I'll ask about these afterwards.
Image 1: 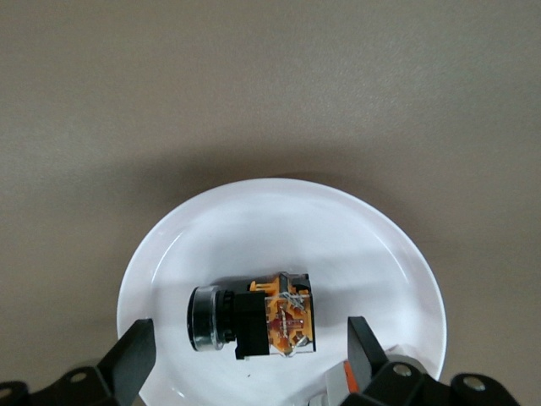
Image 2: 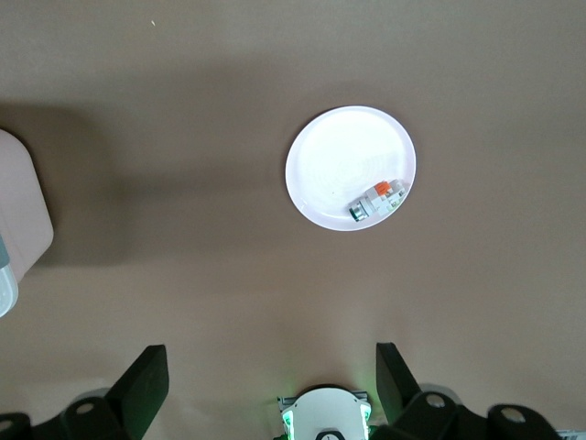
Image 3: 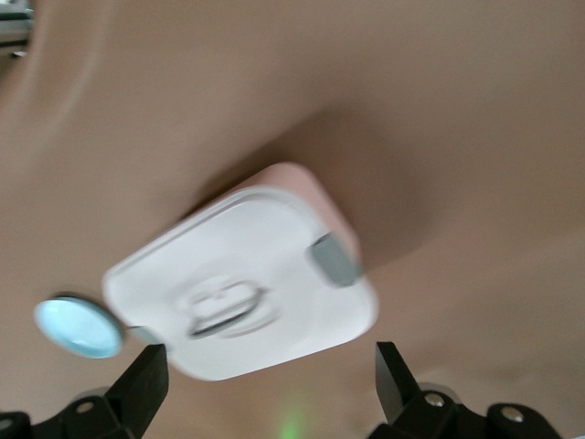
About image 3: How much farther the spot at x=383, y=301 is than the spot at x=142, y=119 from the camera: 105 millimeters.
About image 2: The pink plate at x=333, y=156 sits 502 millimeters from the camera.
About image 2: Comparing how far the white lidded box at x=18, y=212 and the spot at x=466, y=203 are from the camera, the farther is the spot at x=466, y=203.
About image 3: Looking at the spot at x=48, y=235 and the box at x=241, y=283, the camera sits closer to the box at x=241, y=283.
